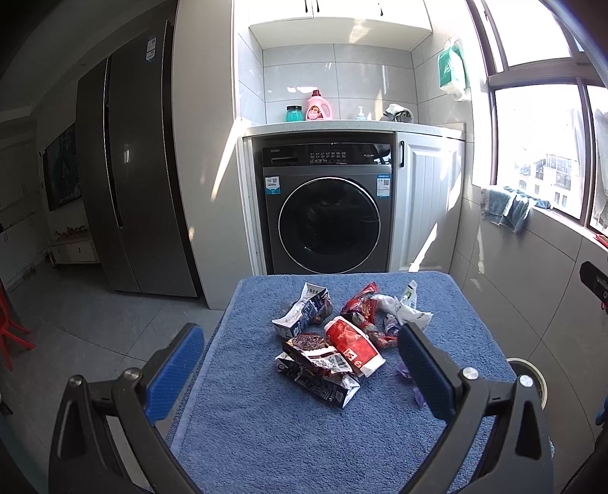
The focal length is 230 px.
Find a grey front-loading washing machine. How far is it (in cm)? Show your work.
Location: (326, 198)
Opposite edges: (258, 204), (392, 202)
Apparent span = √((392 - 258)² + (204 - 202)²) = 134 px
Physical span ≈ 64.2 cm
Depth = focal length × physical span / apparent span = 230 × 64.2 / 134 = 110.2 cm
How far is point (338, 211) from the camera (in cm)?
105.1
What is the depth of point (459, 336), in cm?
37.6
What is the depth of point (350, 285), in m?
0.582
